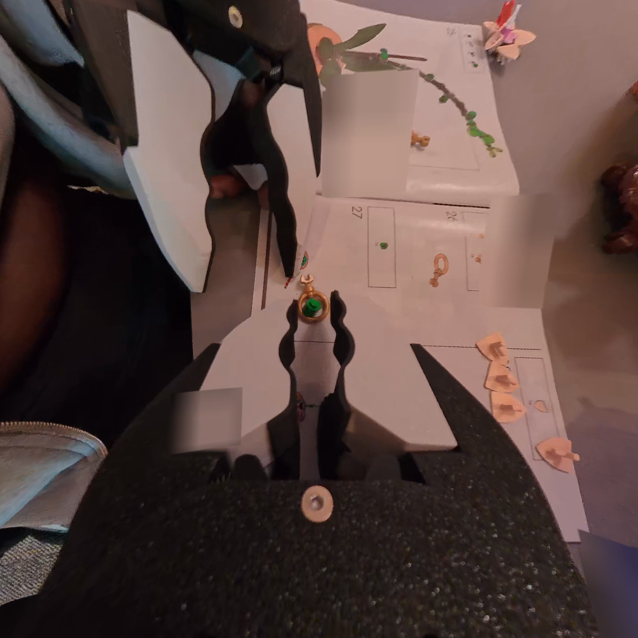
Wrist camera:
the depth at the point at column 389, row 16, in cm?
Approximately 24.0 cm.

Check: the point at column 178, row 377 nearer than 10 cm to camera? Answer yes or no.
yes

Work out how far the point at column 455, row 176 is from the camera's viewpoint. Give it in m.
Approximately 0.193 m.

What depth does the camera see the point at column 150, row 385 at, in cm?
Its depth is about 25.2 cm.

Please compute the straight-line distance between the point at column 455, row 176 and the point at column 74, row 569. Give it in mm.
250 mm or so.

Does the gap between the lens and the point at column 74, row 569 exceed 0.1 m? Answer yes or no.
no

